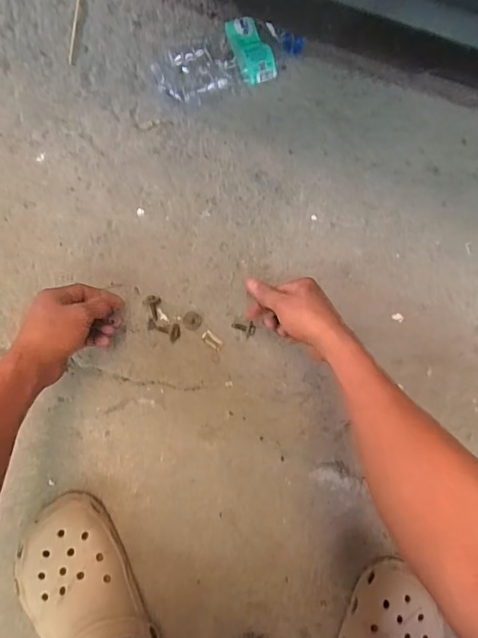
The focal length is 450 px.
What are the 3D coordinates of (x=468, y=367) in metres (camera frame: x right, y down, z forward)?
(0.315, 0.066, 0.616)

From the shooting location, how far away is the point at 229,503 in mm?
559

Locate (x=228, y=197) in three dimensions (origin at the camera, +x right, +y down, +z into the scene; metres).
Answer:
(-0.015, -0.166, 0.611)

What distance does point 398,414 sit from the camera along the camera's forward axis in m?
0.364

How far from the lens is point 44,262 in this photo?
573 millimetres

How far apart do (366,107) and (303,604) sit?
67.3 cm

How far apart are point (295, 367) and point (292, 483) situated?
0.148m

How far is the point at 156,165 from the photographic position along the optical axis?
0.602 m

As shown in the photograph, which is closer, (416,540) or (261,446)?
(416,540)

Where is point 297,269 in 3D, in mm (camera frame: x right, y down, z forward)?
(80, -68, 611)

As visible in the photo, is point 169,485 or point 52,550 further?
point 169,485

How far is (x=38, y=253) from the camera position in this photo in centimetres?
57.4

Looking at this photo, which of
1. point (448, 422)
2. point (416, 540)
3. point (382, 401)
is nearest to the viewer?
point (416, 540)

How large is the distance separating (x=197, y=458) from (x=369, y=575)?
25.2cm

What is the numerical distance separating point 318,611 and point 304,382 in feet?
0.912

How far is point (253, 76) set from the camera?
0.600 metres

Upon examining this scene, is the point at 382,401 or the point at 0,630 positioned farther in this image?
the point at 0,630

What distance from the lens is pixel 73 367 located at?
56.4 cm

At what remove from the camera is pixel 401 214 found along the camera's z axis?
2.092 feet

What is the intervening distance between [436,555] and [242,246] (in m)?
0.419

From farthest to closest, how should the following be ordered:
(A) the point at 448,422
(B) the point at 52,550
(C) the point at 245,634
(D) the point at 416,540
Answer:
1. (A) the point at 448,422
2. (C) the point at 245,634
3. (B) the point at 52,550
4. (D) the point at 416,540

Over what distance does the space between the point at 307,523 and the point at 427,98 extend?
24.57 inches

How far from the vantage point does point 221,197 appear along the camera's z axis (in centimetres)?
61.0
